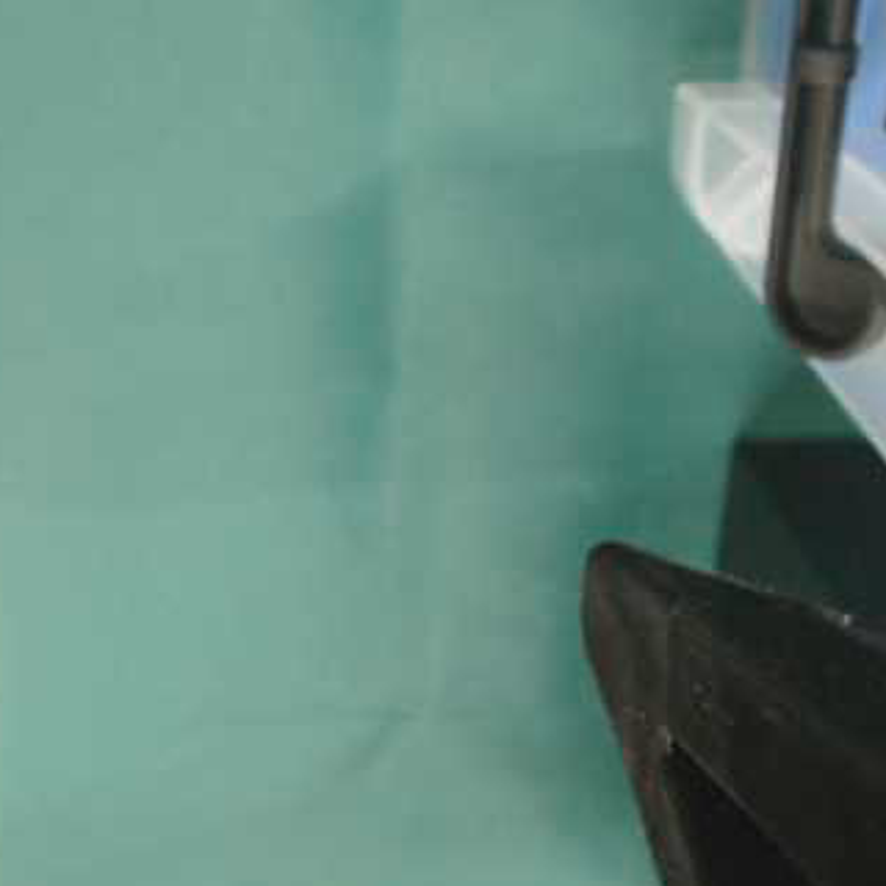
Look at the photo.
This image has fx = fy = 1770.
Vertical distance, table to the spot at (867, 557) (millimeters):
51
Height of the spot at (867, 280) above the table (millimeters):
108
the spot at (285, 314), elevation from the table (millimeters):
0
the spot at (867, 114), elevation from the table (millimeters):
75
